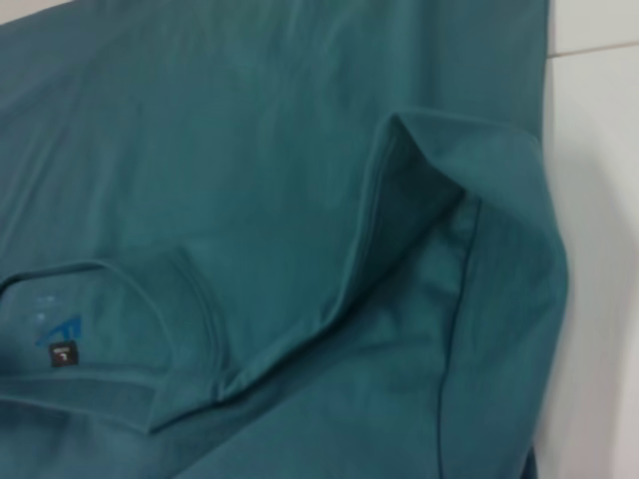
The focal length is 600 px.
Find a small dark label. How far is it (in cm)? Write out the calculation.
Pixel: (63, 353)
Opposite edges: (61, 341), (65, 367)
Apparent size = √((65 − 61)² + (367 − 341)²) = 26 px
Physical size ≈ 1.5 cm
Distance = focal length × physical size / apparent size = 600 × 1.5 / 26 = 34.6 cm
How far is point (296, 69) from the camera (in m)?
0.39
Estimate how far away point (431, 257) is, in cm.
27.8
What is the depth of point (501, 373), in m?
0.24
